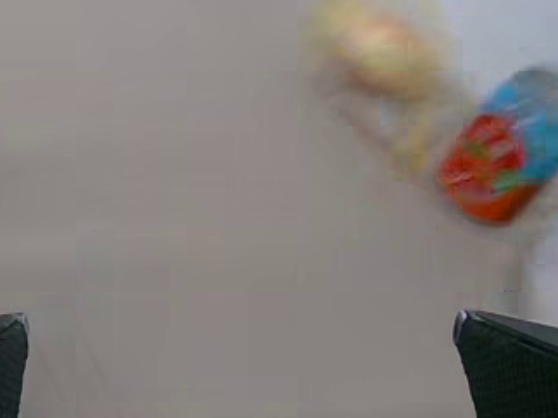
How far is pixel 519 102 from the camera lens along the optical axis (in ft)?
1.505

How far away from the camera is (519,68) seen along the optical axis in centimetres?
49.2

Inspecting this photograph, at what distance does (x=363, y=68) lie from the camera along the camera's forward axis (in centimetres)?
50.5

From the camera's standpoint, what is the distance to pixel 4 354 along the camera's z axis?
0.084m

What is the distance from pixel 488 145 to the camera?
455 mm

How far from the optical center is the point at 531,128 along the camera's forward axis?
449mm

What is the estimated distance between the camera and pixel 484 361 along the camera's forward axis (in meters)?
0.099

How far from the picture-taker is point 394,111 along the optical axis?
0.497 metres

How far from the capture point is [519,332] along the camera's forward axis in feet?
0.300
